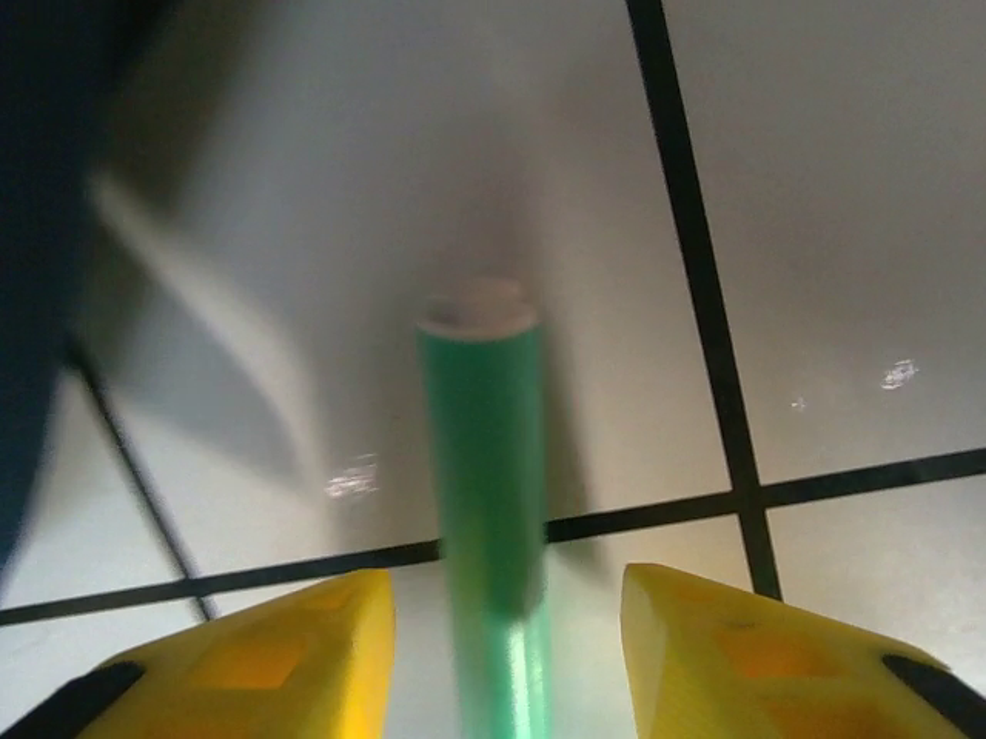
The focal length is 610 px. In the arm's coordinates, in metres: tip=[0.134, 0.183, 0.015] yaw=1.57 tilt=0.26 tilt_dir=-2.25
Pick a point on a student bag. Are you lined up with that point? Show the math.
Student bag: pixel (28, 231)
Spot straight below the gripper: (506, 600)
Gap right in the image ≈ -0.072 m
Gap up in the image ≈ 0.057 m
Image right, in the arm's axes = (cos(yaw), sin(yaw)) = (cos(1.57), sin(1.57)) = (0.001, 1.000)
Image up, in the arm's axes = (-sin(yaw), cos(yaw)) = (-1.000, 0.001)
Move = gap right × image right + gap up × image up = -0.072 × (0.001, 1.000) + 0.057 × (-1.000, 0.001) = (-0.057, -0.072) m
Target = tip + move = (0.134, 0.183) + (-0.057, -0.072) = (0.077, 0.111) m
Length of the move = √((-0.057)² + (-0.072)²) = 0.092 m
Lined up (within 0.02 m)? 0.092 ≥ 0.02, so no
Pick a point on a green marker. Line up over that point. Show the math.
Green marker: pixel (481, 433)
Spot straight below the gripper: (506, 600)
Gap right in the image ≈ -0.003 m
Gap up in the image ≈ 0.028 m
Image right, in the arm's axes = (cos(yaw), sin(yaw)) = (cos(1.57), sin(1.57)) = (0.001, 1.000)
Image up, in the arm's axes = (-sin(yaw), cos(yaw)) = (-1.000, 0.001)
Move = gap right × image right + gap up × image up = -0.003 × (0.001, 1.000) + 0.028 × (-1.000, 0.001) = (-0.028, -0.003) m
Target = tip + move = (0.134, 0.183) + (-0.028, -0.003) = (0.106, 0.180) m
Length of the move = √((-0.028)² + (-0.003)²) = 0.028 m
Lined up before the move (within 0.02 m)? 0.028 ≥ 0.02, so no
